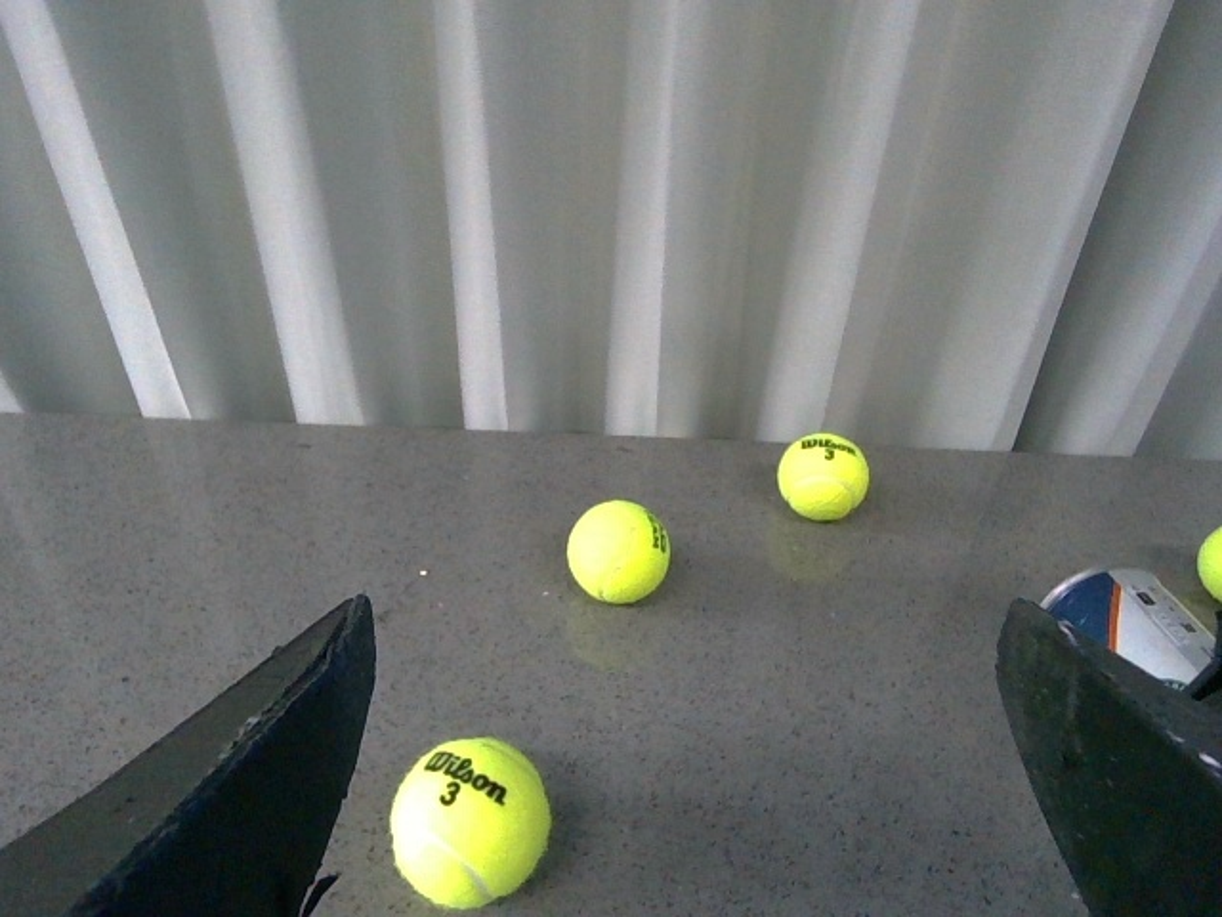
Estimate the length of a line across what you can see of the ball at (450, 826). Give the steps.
Real size ≈ 6.5 cm
Endpoints: (393, 835), (549, 811)
Size in the image = √((549 − 393)² + (835 − 811)²) = 158 px
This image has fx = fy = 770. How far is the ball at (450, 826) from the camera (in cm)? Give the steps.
Distance = focal length × real size / size in the image = 770 × 6.5 / 158 = 31.7 cm
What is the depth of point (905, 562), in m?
0.565
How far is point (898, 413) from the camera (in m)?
0.715
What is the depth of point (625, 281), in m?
0.631
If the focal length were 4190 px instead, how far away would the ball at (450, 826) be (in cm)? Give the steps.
Distance = focal length × real size / size in the image = 4190 × 6.5 / 158 = 172.4 cm
